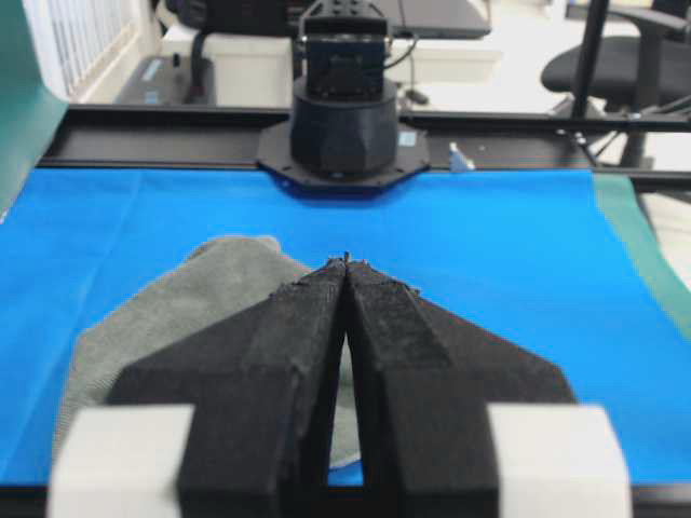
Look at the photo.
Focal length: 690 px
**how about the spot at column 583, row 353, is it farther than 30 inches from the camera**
No.

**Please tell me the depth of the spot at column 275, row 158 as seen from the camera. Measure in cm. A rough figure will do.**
Roughly 77 centimetres.

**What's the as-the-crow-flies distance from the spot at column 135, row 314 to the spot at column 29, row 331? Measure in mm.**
Roughly 87 millimetres.

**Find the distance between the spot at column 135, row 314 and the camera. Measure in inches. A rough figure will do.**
Roughly 21 inches.

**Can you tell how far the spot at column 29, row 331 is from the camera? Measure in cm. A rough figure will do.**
Roughly 54 centimetres.

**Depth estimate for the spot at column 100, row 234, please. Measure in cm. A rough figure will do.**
Roughly 66 centimetres.

